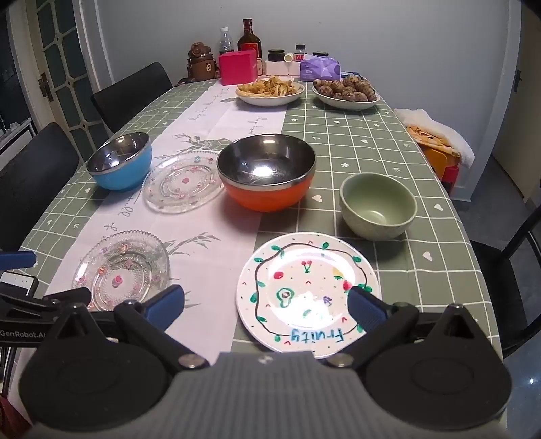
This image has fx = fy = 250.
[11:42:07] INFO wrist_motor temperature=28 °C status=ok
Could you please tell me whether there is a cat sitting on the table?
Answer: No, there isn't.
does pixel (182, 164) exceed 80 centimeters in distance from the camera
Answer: No.
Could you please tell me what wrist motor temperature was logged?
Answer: The logged wrist motor temperature was 28 °C.
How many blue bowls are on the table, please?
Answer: Just one.
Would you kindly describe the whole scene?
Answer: A dining table with a green checked covering and a pale runner holds several bowls and patterned plates, with bottles, containers and dishes of food towards the far end. Black chairs stand around it in a room with grey walls. Black gripper parts are visible along the bottom of the photo.
